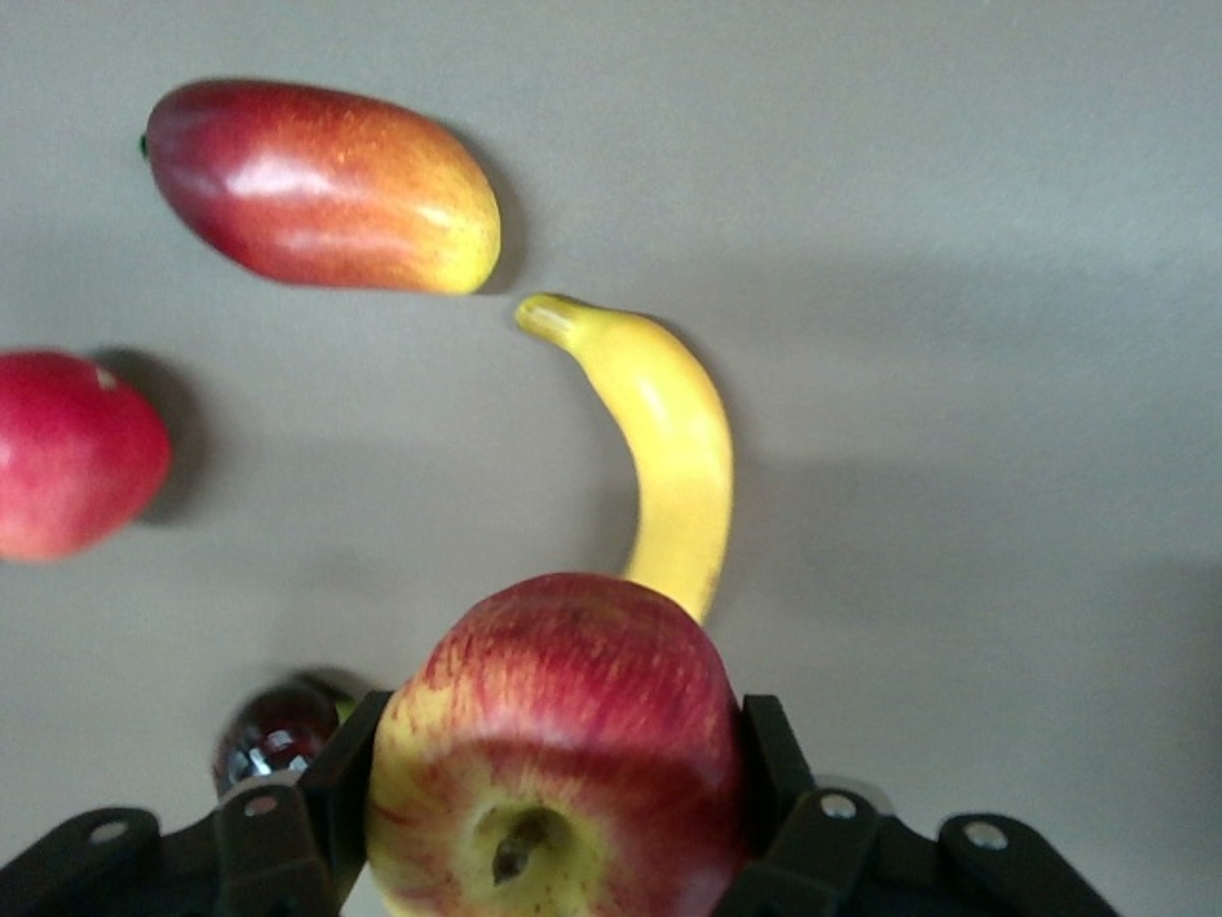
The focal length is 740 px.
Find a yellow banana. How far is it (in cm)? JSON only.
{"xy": [669, 449], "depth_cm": 27.2}
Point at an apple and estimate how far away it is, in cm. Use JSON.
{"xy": [552, 765], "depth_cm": 11.8}
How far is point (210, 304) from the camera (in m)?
0.301
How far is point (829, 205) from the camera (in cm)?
27.9
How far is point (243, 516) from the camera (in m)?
0.326
